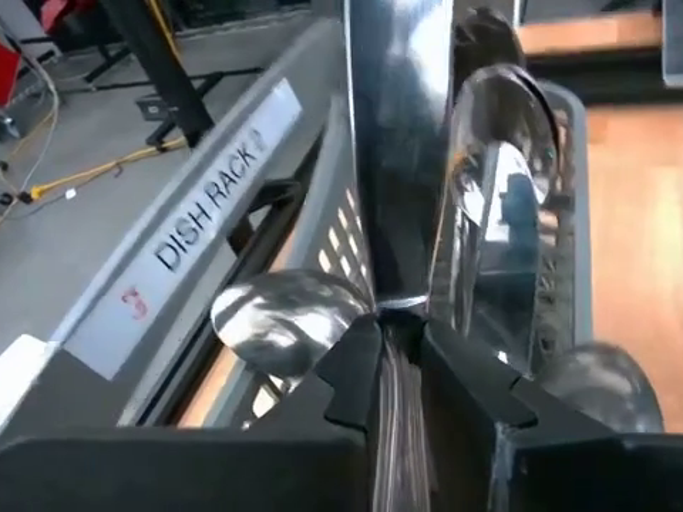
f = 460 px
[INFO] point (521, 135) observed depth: 16.7 centimetres.
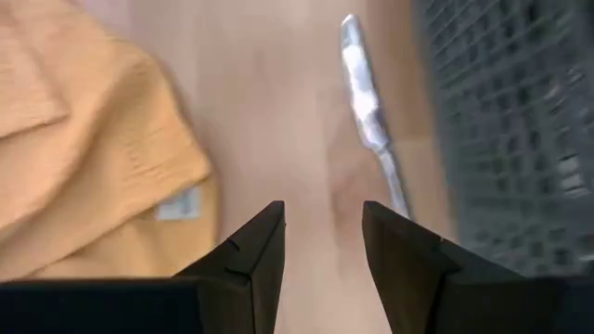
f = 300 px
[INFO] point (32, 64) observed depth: 20.9 centimetres.
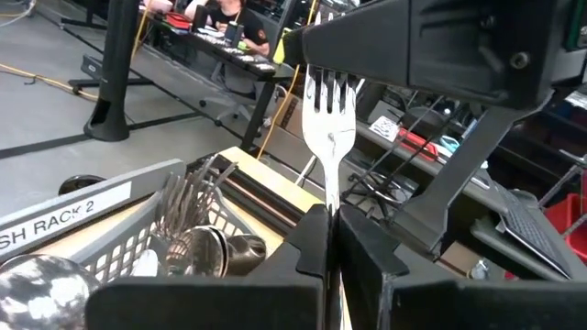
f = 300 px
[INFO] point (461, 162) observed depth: 42.3 centimetres.
